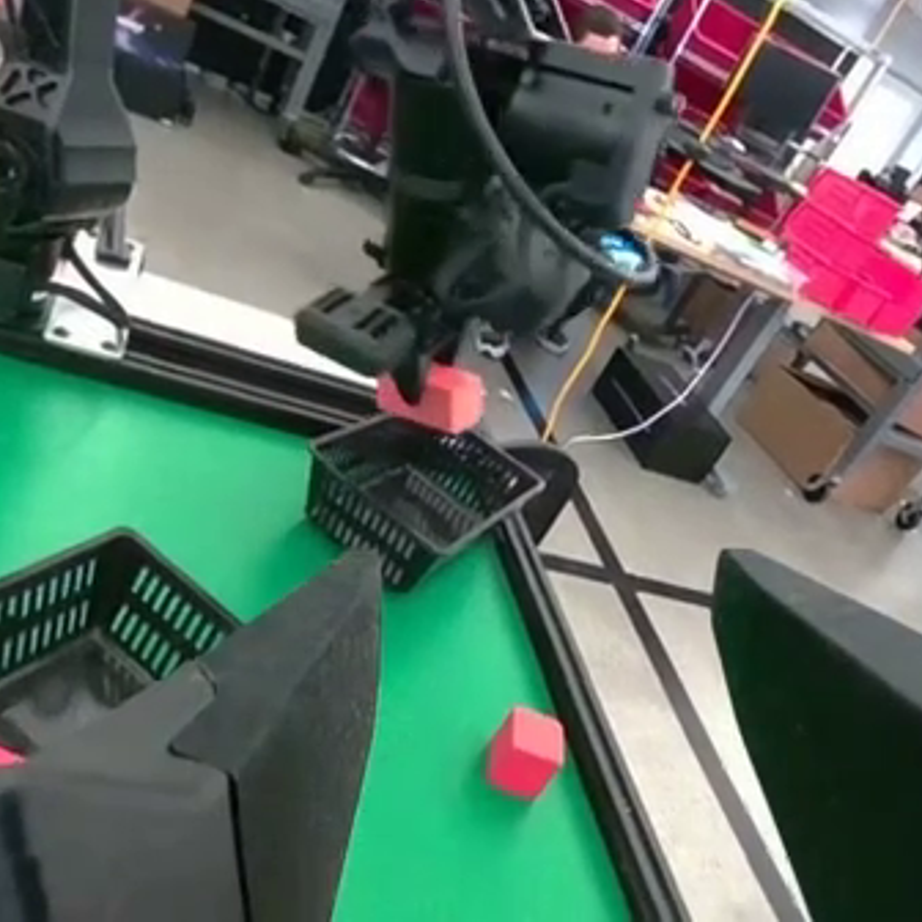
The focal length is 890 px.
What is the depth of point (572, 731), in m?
0.508
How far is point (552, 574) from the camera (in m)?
2.262
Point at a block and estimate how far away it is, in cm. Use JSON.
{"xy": [528, 753], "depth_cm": 45.0}
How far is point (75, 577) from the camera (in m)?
0.389
